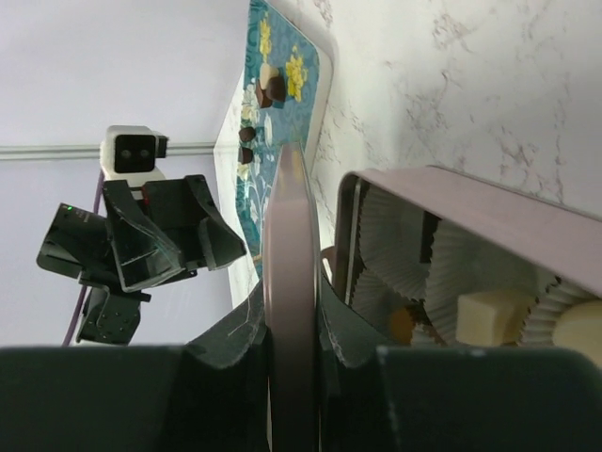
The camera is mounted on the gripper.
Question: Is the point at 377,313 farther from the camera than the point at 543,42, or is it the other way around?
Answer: The point at 377,313

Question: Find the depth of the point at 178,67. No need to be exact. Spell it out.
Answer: Sixty-five centimetres

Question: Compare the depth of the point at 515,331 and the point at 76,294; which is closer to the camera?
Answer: The point at 515,331

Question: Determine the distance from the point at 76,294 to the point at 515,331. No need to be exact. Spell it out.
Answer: One hundred two centimetres

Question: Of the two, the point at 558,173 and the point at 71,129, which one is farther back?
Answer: The point at 71,129

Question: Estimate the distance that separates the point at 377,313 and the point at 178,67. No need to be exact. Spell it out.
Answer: Fifty-nine centimetres

